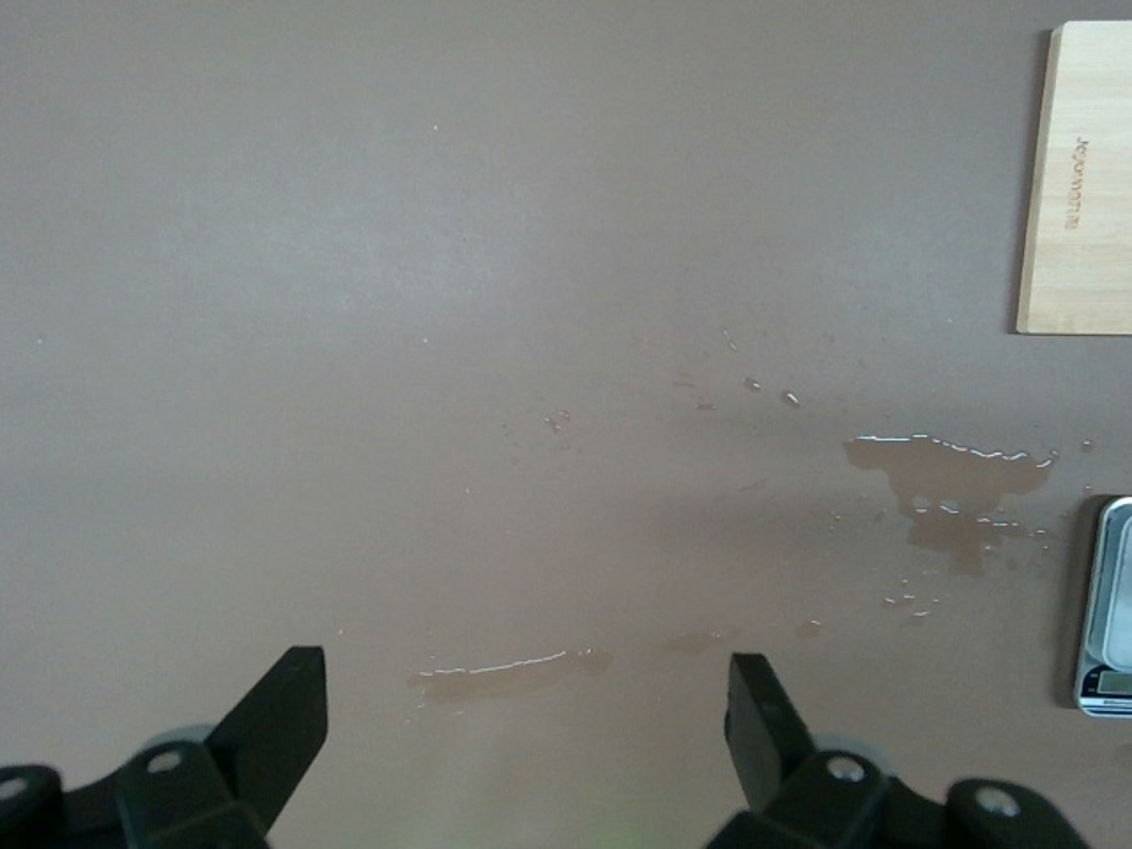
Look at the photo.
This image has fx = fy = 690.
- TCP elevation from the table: 44.4 cm
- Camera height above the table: 59.6 cm
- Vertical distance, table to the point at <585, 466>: 0.0 cm
